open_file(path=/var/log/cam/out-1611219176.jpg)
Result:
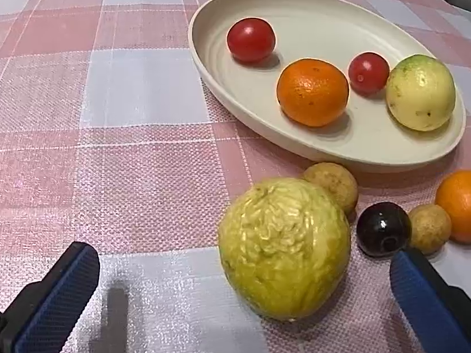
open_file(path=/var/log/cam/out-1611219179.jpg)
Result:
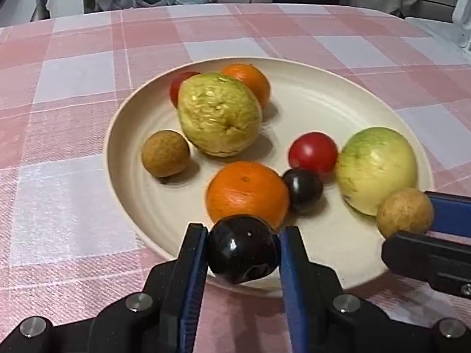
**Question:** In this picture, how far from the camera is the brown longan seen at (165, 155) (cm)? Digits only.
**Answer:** 18.6

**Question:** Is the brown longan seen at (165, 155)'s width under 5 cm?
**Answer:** yes

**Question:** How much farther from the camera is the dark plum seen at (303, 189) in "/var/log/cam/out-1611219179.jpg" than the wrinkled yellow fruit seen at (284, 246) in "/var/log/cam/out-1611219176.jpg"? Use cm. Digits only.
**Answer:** 8.0

